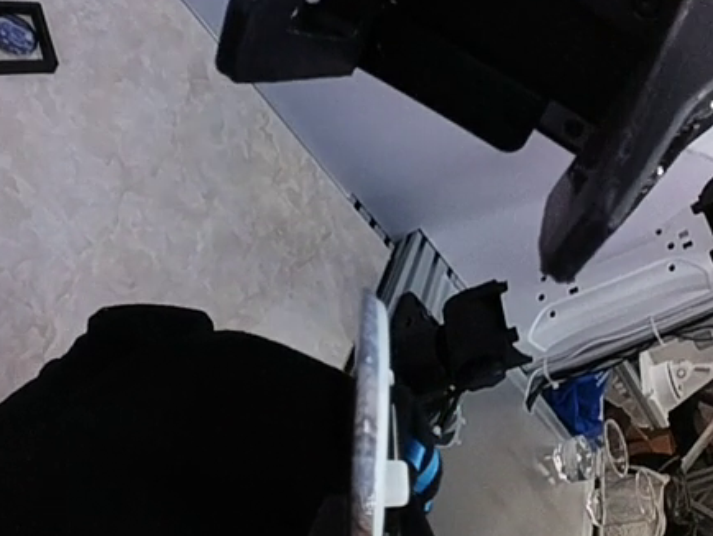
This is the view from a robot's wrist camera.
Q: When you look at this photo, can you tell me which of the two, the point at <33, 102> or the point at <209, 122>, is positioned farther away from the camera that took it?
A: the point at <209, 122>
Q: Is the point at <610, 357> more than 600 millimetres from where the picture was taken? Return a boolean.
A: true
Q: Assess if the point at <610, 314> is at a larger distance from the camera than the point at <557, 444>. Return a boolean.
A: false
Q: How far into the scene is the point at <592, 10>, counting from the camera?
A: approximately 124 millimetres
